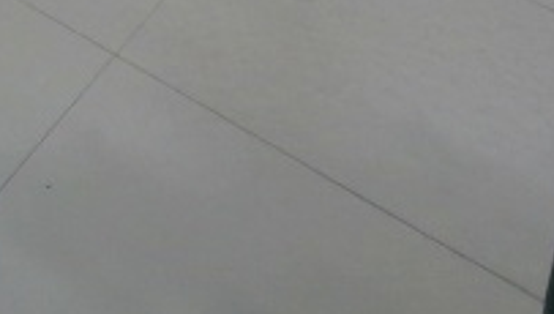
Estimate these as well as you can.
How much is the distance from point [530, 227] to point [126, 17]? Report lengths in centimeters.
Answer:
14 centimeters
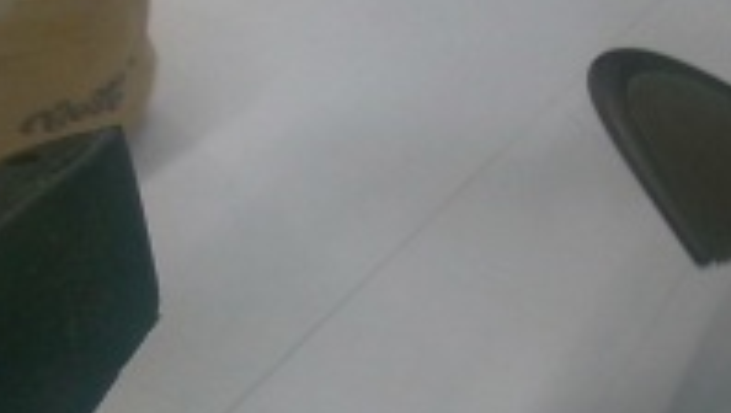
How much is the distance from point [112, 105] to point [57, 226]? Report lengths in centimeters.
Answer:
20 centimeters
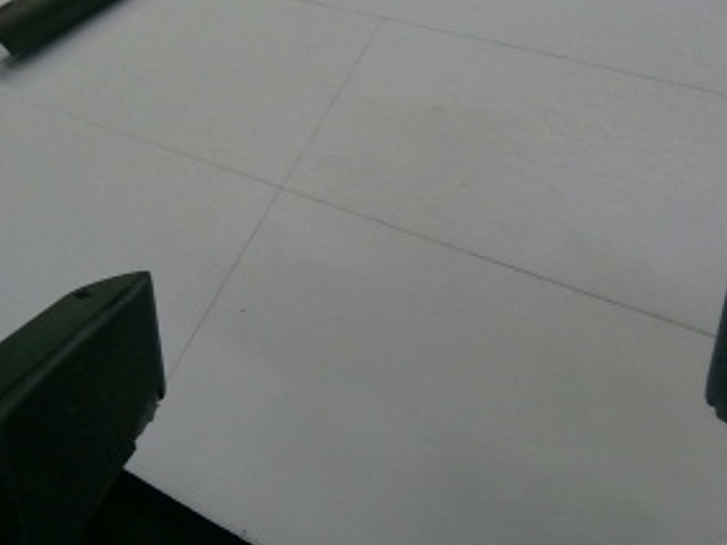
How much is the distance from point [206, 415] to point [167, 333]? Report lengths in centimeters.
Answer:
3 centimeters
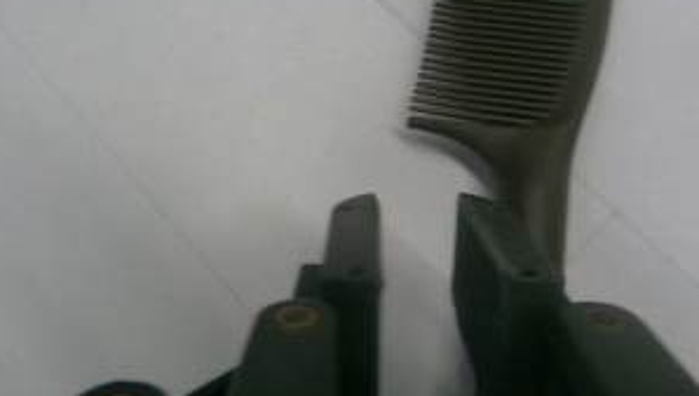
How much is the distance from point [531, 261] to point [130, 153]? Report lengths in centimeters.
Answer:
12 centimeters
